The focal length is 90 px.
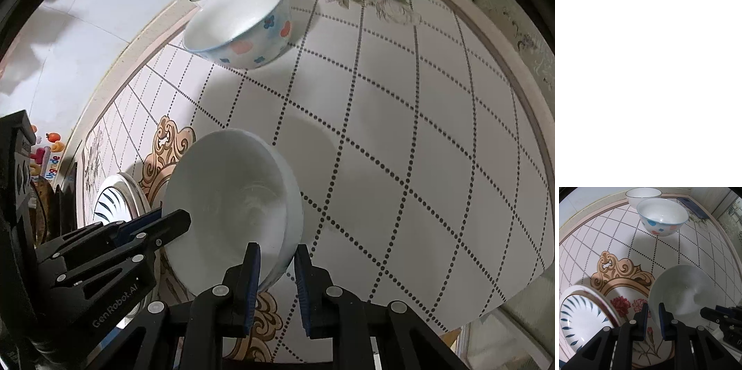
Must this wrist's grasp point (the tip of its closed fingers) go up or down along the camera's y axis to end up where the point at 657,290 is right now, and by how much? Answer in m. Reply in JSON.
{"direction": "up", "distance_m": 0.023}

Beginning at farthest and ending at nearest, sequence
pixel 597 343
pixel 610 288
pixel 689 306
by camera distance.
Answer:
pixel 610 288 > pixel 689 306 > pixel 597 343

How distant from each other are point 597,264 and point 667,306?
0.184m

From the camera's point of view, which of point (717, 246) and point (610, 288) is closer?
point (610, 288)

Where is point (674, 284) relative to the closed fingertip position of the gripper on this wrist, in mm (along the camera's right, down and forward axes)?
(41, -31, 18)

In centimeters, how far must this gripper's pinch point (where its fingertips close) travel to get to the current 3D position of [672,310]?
4.8

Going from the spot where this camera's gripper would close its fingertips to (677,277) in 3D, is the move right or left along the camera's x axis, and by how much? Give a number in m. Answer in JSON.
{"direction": "right", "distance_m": 0.044}

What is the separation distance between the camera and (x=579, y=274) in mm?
170

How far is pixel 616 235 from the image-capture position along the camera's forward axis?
193 millimetres

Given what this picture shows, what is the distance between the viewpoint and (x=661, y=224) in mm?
137

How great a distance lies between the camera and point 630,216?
0.207 metres

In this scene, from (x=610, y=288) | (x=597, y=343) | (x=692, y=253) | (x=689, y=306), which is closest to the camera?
(x=597, y=343)

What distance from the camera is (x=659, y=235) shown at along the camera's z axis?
192 millimetres

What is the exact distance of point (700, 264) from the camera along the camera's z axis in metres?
0.189

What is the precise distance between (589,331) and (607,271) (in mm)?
154

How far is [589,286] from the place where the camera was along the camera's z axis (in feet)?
0.444

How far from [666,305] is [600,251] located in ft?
0.649

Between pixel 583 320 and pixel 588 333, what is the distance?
3.8 centimetres

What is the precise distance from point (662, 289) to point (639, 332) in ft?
0.274

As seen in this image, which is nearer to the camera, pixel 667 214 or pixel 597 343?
pixel 597 343

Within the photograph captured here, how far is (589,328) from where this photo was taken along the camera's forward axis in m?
0.136

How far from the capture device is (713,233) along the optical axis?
216 millimetres

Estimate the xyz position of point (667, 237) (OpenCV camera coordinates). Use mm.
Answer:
(43, -106, 197)

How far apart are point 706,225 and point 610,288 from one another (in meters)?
0.367

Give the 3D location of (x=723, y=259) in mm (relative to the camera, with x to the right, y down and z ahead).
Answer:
(236, -65, 199)

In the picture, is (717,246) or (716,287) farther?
(717,246)

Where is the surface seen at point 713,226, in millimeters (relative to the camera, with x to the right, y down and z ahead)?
(248, -212, 224)
